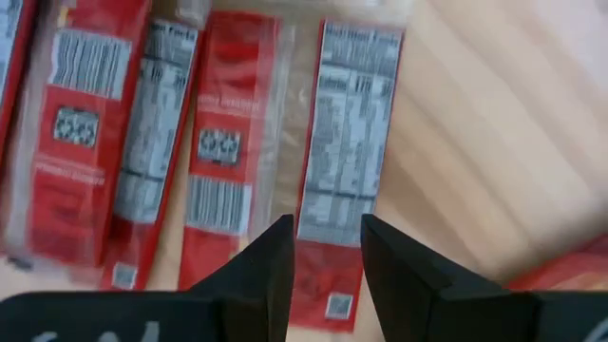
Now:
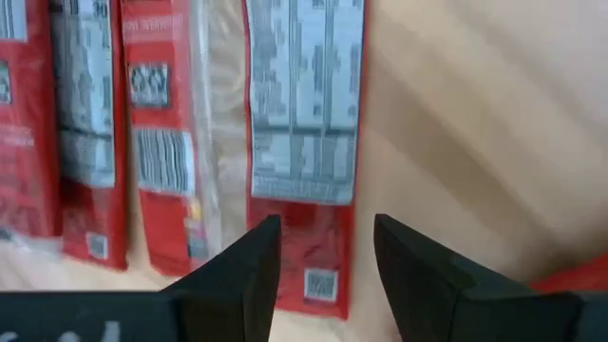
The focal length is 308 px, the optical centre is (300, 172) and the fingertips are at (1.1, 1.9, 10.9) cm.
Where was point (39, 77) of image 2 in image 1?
[120, 128]
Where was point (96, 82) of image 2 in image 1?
[162, 135]
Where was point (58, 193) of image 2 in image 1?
[107, 227]
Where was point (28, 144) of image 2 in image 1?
[98, 184]
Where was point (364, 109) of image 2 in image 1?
[381, 184]
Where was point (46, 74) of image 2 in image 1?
[125, 126]
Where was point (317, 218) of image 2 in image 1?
[344, 256]
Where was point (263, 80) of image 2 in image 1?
[319, 157]
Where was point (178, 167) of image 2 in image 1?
[233, 212]
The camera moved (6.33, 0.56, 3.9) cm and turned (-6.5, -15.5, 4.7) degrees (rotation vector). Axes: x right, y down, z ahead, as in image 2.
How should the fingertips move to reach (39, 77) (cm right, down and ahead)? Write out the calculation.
In image 1: (120, 128)
Lens distortion: small
With the camera's turn undone = (120, 128) rotated by (6.5, 15.5, -4.7) degrees = (212, 109)
Disparity in x = 212 − 39 = 173 px
Pixels from centre = 212 − 300 = -88 px
Depth = (focal length × move right − pixels from centre × move ahead) ÷ disparity = (308 × 6.33 − (-88) × 3.9) ÷ 173 = (1949.64 − (-343.2)) ÷ 173 = 2292.84 ÷ 173 = 13.3 cm
Right of the camera = (x − centre x) × depth ÷ focal length = (39 − 300) × 13.3 ÷ 308 = -11.3 cm
Down from the camera = (y − centre y) × depth ÷ focal length = (77 − 172) × 13.3 ÷ 308 = -4.1 cm
From the fingertips = (right, down, depth) − fingertips = (-11.3, -4.1, 13.3) − (1.1, 1.9, 10.9) = (-12.4, -6.0, 2.4) cm
Would closing now pinch that exact spot? no
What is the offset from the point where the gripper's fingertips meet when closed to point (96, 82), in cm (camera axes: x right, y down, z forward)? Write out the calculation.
In image 1: (162, 135)
Lens distortion: small
With the camera's turn undone = (162, 135) rotated by (6.5, 15.5, -4.7) degrees = (248, 111)
Disparity in x = 248 − 96 = 152 px
Pixels from centre = 248 − 300 = -52 px
Depth = (focal length × move right − pixels from centre × move ahead) ÷ disparity = (308 × 6.33 − (-52) × 3.9) ÷ 152 = (1949.64 − (-202.8)) ÷ 152 = 2152.44 ÷ 152 = 14.2 cm
Right of the camera ≈ -9.6 cm
Down from the camera ≈ -4.2 cm
From the fingertips = (right, down, depth) − fingertips = (-9.6, -4.2, 14.2) − (1.1, 1.9, 10.9) = (-10.7, -6.1, 3.3) cm
Would closing now pinch that exact spot? no
